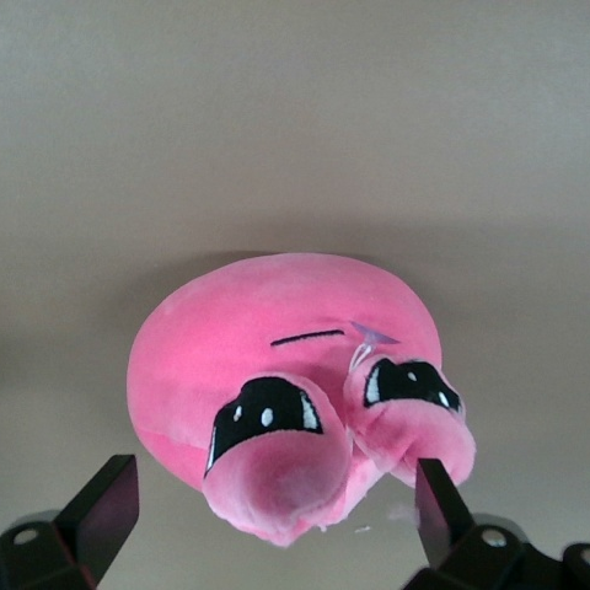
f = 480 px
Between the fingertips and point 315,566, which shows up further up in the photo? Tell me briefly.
The fingertips are further up in the photo.
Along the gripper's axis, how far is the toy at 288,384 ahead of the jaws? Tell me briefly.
About 2.1cm, forward only.
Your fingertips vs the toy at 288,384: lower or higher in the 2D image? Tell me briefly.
The fingertips are lower in the 2D image.
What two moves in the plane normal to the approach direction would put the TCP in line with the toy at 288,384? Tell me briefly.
Move the gripper 0.1cm to the right and 2.4cm up.
